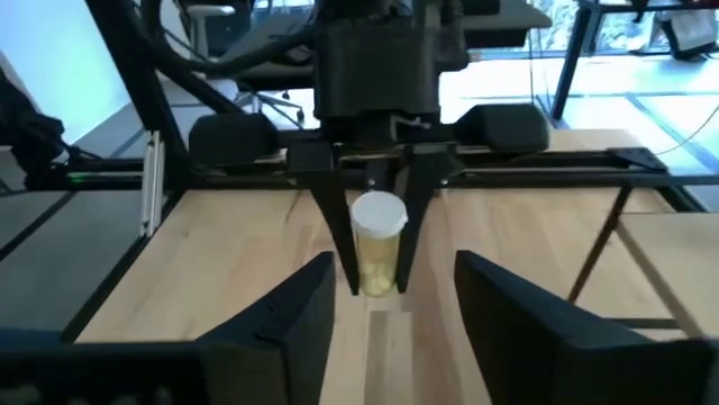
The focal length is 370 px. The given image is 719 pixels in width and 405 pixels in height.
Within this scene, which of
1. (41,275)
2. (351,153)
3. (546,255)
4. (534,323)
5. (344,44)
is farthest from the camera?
(41,275)

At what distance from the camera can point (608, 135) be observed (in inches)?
24.99

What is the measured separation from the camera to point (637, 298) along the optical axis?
15.09 inches

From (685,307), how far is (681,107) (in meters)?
3.01

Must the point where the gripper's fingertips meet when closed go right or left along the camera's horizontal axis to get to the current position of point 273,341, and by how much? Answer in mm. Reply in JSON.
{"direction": "left", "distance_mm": 25}

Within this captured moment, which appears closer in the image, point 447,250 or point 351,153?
point 351,153

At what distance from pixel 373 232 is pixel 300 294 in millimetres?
95

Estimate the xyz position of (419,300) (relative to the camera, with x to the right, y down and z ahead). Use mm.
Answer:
(59, 107, 400)

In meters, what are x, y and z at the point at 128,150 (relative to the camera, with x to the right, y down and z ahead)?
(-1.559, -0.346, 2.366)

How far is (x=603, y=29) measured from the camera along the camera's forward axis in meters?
3.11

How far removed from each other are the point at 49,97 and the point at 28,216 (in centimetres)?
100.0

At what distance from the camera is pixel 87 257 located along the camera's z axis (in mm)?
1543

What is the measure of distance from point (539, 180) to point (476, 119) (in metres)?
0.40

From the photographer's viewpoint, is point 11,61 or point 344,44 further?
point 11,61

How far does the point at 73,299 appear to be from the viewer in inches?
51.83

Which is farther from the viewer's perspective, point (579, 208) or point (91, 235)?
point (91, 235)

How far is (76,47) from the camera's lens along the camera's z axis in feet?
8.34

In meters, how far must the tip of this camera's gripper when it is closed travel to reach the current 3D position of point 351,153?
0.09

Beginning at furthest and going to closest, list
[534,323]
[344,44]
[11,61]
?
[11,61]
[344,44]
[534,323]

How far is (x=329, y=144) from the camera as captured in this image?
184 mm

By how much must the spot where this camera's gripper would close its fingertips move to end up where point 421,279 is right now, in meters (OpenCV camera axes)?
(0.054, 0.070, 0.315)

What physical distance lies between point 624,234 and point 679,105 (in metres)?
2.99

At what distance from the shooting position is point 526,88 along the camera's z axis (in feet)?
9.05

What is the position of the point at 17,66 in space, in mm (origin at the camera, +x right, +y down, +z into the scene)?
(-2103, -818, 2174)

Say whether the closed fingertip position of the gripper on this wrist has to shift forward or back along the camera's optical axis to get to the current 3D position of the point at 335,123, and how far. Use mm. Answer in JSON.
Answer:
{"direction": "forward", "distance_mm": 70}

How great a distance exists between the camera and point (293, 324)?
64 mm

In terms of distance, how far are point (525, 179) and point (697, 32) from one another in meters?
3.62
